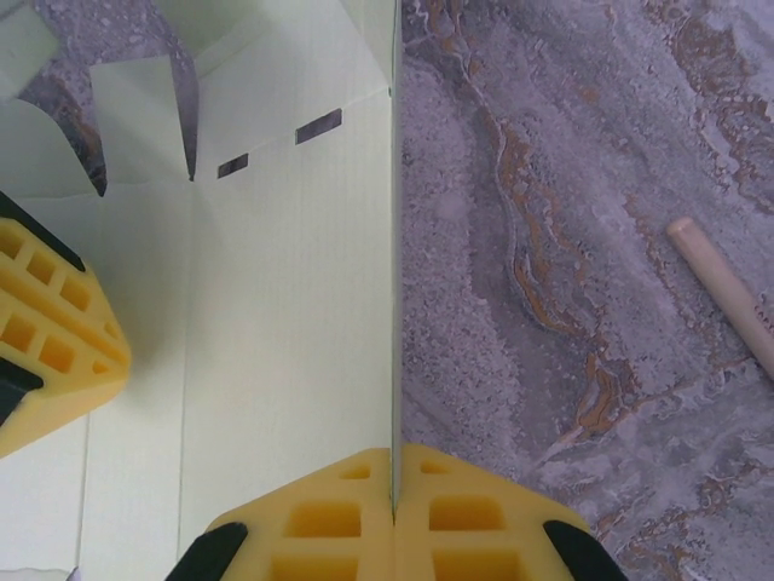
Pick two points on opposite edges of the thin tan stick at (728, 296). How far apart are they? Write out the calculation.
Actual size ≈ 1.2 cm
Edge pixels: (719, 304), (746, 284)
Size in the image = √((746 - 719)² + (304 - 284)²) = 34 px
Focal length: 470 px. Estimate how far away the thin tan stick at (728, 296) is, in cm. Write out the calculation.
Distance = focal length · actual size / size in the image = 470 · 1.2 / 34 = 16.6 cm
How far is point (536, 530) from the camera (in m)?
0.061
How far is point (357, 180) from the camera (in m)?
0.132
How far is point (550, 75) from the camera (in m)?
0.195
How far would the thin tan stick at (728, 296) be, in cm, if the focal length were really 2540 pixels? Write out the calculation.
Distance = focal length · actual size / size in the image = 2540 · 1.2 / 34 = 89.6 cm
